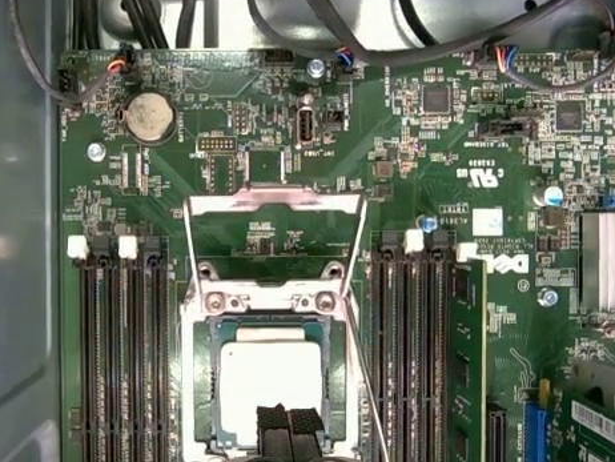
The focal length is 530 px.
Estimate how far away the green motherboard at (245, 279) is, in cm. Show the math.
True size ≈ 22.5 cm
Edge pixels: (62, 278), (581, 281)
Size in the image = sqrt((581 - 62)^2 + (281 - 278)^2) = 519 px
Depth = focal length * true size / size in the image = 530 * 22.5 / 519 = 23.0 cm
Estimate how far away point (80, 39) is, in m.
0.238
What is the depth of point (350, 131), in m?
0.226
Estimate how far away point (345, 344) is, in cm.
22.5
